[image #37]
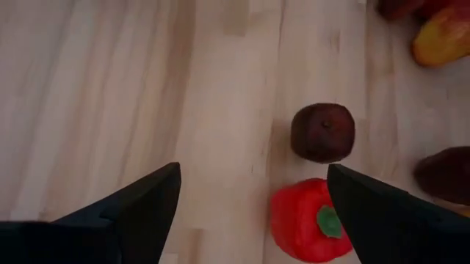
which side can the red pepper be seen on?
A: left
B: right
B
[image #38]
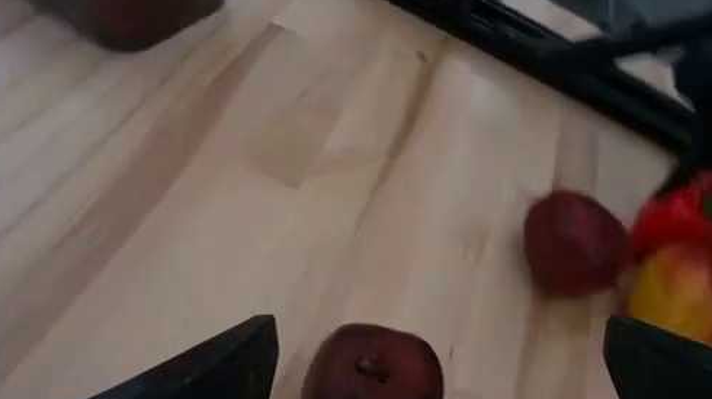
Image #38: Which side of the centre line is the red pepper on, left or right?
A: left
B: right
B
